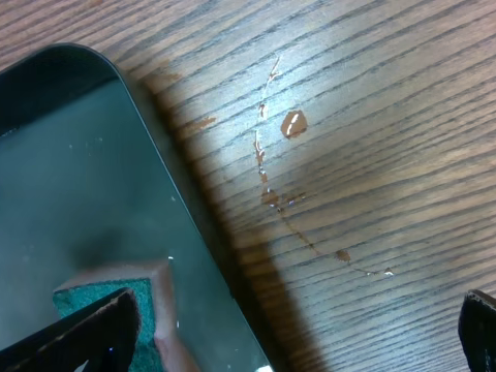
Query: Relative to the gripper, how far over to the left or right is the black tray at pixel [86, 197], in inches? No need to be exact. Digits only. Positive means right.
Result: -5
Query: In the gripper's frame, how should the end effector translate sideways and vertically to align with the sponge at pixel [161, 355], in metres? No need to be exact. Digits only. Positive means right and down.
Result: (-0.08, 0.10)
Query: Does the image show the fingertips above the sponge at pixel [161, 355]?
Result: Yes
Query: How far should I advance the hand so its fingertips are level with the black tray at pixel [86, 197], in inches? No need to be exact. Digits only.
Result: 4
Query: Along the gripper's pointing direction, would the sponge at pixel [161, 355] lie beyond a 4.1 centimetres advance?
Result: Yes
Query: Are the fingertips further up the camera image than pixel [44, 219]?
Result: No
